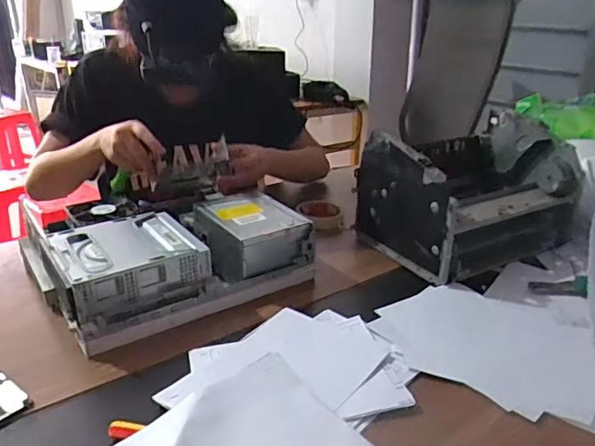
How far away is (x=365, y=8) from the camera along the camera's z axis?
263.9 centimetres

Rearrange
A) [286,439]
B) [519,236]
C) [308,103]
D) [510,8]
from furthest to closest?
1. [308,103]
2. [510,8]
3. [519,236]
4. [286,439]

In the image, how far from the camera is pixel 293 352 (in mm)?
589

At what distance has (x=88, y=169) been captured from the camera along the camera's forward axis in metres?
0.96

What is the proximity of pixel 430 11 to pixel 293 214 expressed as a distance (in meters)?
2.03

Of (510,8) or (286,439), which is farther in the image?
(510,8)

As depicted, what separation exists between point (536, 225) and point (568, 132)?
1.781 ft

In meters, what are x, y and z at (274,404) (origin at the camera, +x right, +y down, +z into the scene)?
(-0.022, 0.173, 0.493)

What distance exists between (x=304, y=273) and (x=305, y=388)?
24.6 cm

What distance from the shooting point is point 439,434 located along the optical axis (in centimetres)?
49.0

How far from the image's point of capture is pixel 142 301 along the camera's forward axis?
61.8 cm

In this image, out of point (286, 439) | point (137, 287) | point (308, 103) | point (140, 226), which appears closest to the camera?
point (286, 439)

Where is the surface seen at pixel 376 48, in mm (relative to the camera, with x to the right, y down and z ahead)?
(388, -864, 2547)

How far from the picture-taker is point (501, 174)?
3.298 feet

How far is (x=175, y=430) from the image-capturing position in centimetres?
45.3

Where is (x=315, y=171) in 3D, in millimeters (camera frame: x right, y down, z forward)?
(42, -119, 1203)

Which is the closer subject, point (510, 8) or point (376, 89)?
point (510, 8)

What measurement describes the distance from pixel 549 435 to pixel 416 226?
1.192ft

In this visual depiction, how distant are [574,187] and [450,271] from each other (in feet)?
1.14

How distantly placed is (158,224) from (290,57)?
2.32 meters

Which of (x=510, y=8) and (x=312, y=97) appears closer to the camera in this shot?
(x=510, y=8)

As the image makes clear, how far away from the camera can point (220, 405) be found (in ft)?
1.59

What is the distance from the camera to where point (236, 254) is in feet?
2.30
